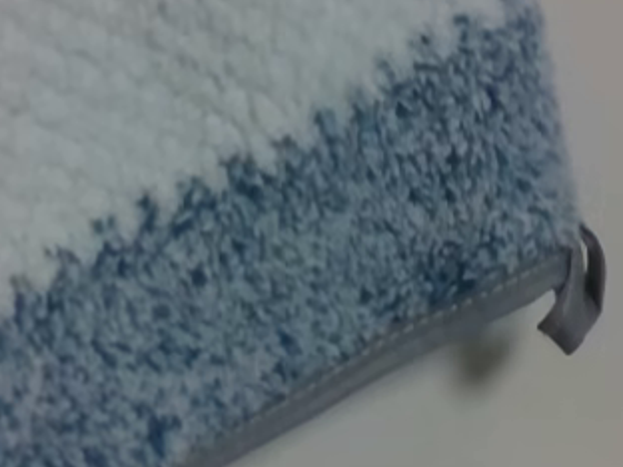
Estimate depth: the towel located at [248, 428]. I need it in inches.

8.6 in

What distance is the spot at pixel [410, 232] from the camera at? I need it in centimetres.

21.9 cm

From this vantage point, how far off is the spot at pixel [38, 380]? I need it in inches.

7.6 in

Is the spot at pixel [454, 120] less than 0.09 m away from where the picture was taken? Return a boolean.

false

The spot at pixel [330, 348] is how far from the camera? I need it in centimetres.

21.6 cm

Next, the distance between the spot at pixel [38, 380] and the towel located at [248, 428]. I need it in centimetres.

4.3 cm

